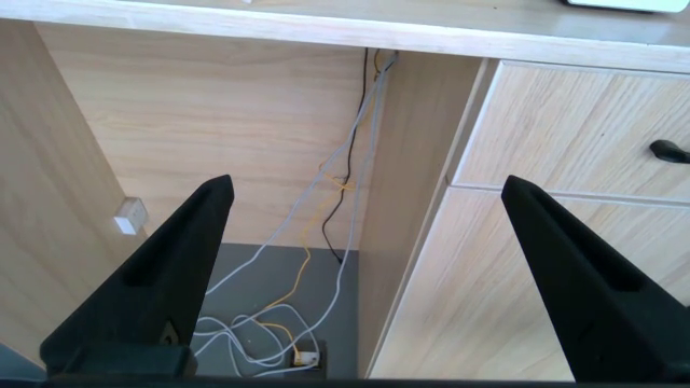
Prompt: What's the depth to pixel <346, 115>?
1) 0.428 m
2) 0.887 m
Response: 2

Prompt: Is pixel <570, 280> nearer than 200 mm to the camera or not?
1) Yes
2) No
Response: 1

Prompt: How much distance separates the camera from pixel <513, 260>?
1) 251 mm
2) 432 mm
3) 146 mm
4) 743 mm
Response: 2

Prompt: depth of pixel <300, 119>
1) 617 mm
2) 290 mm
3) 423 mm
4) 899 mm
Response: 4

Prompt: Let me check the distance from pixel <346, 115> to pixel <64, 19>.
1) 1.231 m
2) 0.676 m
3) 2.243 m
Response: 2

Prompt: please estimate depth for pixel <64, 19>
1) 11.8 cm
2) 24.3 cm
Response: 2

